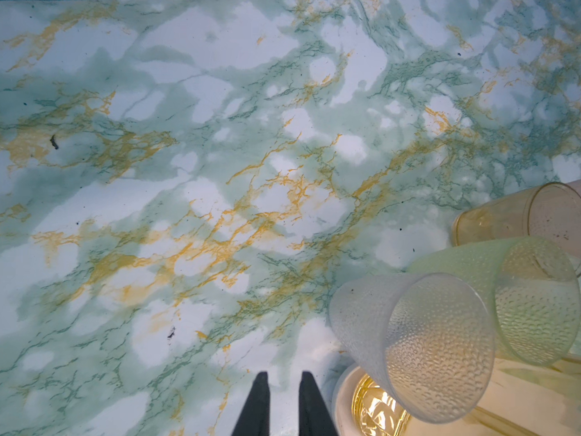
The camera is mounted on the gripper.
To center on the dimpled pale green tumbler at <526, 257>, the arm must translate right.
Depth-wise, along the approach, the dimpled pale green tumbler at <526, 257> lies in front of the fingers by ten centimetres.
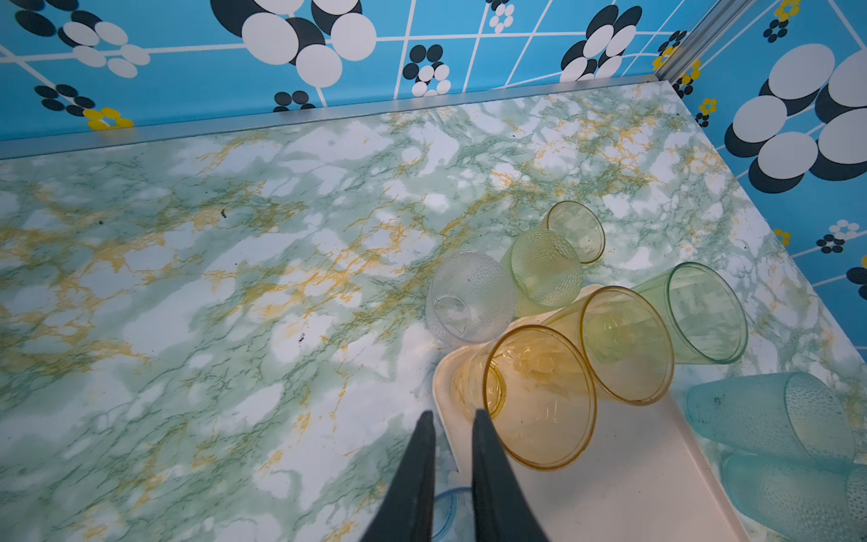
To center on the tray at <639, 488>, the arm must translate right.
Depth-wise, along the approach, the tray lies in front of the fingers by thirteen centimetres.
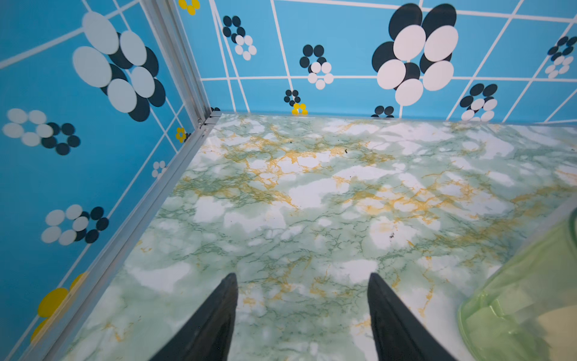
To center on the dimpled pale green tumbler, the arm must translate right.
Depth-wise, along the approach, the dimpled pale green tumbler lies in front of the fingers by two centimetres.
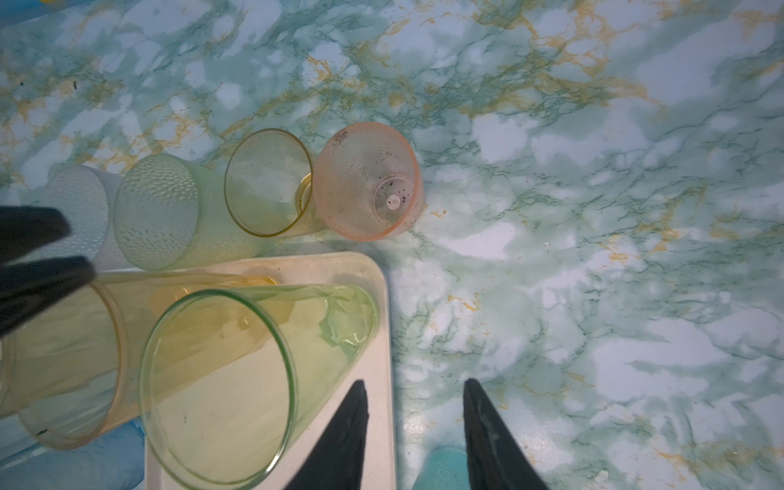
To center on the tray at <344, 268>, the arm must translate left.
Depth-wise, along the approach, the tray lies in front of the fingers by sixteen centimetres.
